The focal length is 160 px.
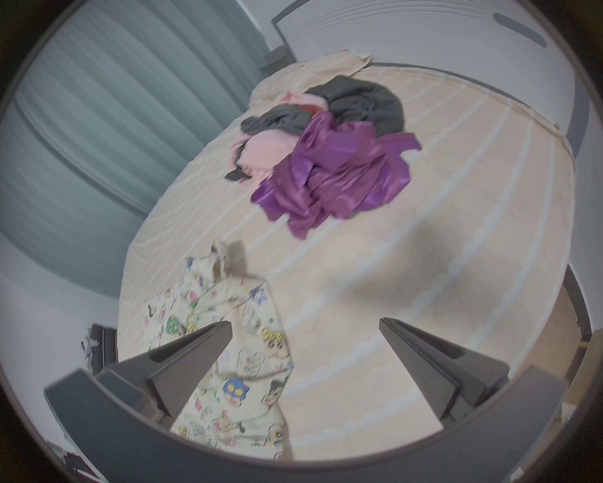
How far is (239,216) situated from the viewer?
0.353 meters

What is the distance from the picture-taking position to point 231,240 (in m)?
0.330

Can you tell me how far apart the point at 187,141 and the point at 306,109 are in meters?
1.321

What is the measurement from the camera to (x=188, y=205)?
544 millimetres

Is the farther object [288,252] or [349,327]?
[288,252]

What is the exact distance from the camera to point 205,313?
25.3 centimetres

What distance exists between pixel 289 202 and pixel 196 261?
7.48 inches

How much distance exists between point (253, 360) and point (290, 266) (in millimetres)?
148

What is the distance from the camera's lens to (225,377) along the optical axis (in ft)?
0.622

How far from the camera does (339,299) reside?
193 mm

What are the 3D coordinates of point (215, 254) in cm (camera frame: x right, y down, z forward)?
(-14.0, 2.0, 24.9)

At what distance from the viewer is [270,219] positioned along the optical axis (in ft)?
0.972

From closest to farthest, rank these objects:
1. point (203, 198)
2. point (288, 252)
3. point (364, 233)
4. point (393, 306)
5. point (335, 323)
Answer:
point (393, 306), point (335, 323), point (364, 233), point (288, 252), point (203, 198)

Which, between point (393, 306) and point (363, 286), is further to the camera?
point (363, 286)

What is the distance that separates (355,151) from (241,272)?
255 millimetres

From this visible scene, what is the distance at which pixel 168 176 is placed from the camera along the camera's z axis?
3.570 ft

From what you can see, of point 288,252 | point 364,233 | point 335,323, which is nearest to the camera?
point 335,323

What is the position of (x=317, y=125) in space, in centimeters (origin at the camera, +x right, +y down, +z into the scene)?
(2.2, -15.6, 18.9)

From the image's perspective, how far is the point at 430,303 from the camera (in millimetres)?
144

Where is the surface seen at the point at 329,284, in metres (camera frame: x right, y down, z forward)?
(0.039, 0.055, 0.206)

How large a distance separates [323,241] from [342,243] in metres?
0.029

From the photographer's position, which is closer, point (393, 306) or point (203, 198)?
point (393, 306)

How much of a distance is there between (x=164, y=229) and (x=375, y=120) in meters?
0.831
